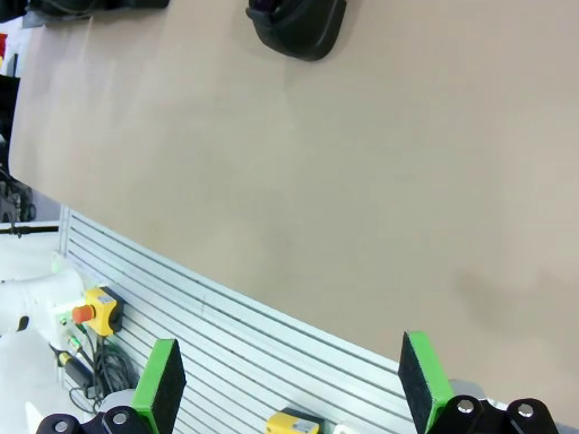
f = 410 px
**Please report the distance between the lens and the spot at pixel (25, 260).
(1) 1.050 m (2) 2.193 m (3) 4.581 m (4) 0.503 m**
(1) 1.050 m

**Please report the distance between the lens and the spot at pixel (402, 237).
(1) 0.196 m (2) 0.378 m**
(2) 0.378 m

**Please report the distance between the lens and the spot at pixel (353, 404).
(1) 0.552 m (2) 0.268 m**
(1) 0.552 m

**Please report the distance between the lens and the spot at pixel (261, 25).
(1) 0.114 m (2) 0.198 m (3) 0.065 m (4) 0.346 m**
(4) 0.346 m

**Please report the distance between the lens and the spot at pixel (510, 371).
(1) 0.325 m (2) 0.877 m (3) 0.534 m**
(1) 0.325 m

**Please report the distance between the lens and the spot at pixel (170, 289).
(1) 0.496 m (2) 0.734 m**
(2) 0.734 m

